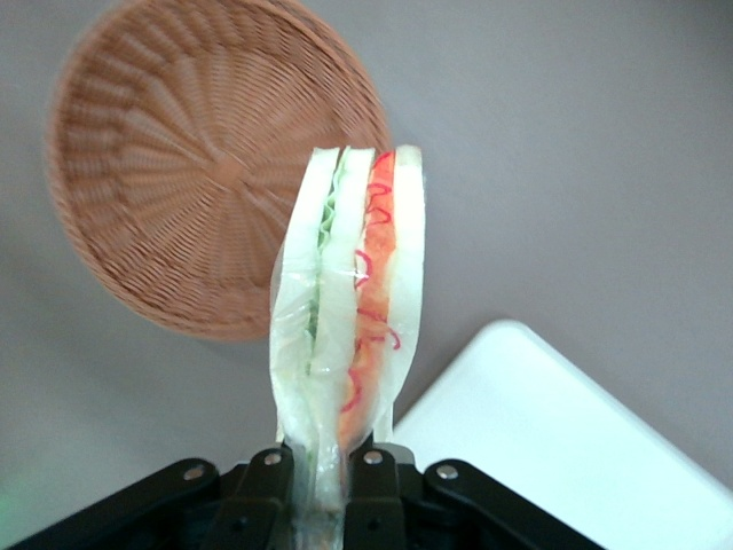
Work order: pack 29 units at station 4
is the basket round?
Yes, it's round.
What is the distance between the camera and the spot at pixel (677, 250)? Report lengths in cm. Just the number.
42.1
depth from camera for the spot at pixel (77, 65)
Report lengths in cm. Just the number.
35.6
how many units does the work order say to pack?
29 units
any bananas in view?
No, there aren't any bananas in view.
Which of these two is further from the camera: the spot at pixel (631, 520), the basket at (172, 172)?
spot at pixel (631, 520)
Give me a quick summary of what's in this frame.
A black gripper holds a plastic-wrapped sandwich over a grey surface, with a round woven basket and a flat white object with a rounded corner nearby.
